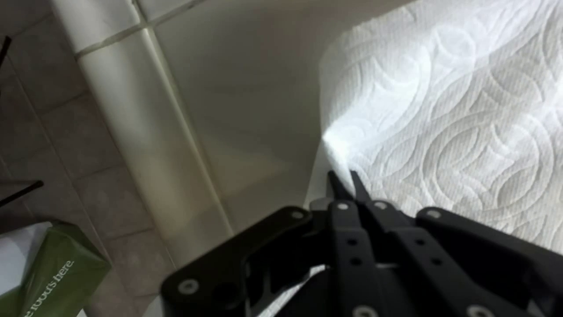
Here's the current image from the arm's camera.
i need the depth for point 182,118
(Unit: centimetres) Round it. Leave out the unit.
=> 19
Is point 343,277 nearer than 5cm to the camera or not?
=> no
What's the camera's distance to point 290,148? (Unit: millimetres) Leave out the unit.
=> 179
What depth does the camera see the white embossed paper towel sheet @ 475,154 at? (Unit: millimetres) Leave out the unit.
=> 155
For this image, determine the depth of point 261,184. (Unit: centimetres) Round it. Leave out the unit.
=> 19
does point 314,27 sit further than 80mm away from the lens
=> yes
